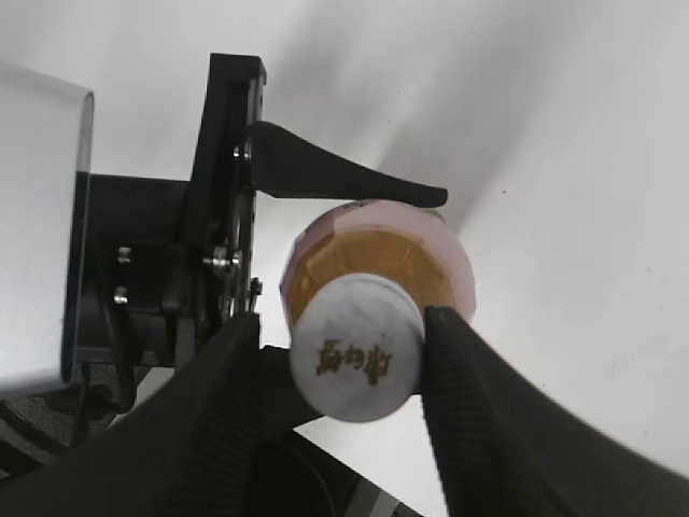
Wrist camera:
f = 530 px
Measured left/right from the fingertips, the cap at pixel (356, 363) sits 0.003 meters to the right.
